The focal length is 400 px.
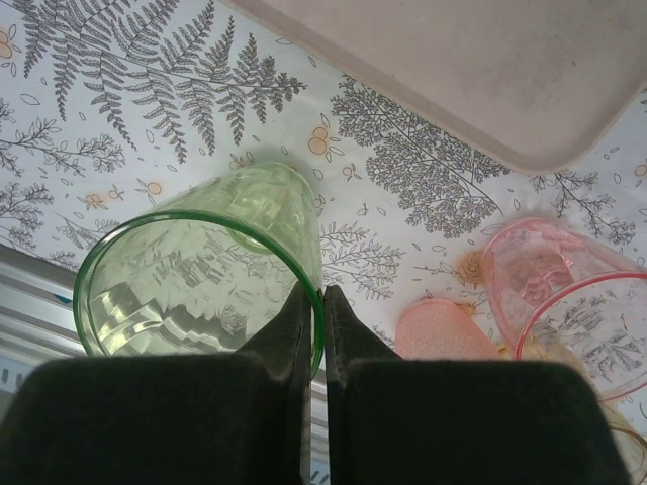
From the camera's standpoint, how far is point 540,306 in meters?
0.188

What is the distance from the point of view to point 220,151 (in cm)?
24.4

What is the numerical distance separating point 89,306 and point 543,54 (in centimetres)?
24.9

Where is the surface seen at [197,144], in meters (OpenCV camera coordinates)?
(-0.078, -0.059, 0.243)

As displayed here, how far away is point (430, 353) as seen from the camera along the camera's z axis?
238 millimetres

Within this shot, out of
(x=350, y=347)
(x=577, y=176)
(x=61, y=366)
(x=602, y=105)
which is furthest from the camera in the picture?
(x=577, y=176)

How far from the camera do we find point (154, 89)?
228 mm

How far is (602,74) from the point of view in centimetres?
22.0

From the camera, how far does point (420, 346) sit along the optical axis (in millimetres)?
249

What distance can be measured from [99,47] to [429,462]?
0.262 metres

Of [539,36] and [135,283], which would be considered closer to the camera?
[135,283]

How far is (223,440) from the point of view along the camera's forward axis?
0.032m

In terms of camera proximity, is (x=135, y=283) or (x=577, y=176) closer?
(x=135, y=283)

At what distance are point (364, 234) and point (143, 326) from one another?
0.511ft

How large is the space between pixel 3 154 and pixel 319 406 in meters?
0.296

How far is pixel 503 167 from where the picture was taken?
248 mm

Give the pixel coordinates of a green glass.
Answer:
[203, 274]

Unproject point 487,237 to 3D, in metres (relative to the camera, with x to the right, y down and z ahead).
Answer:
(0.110, -0.002, 0.270)
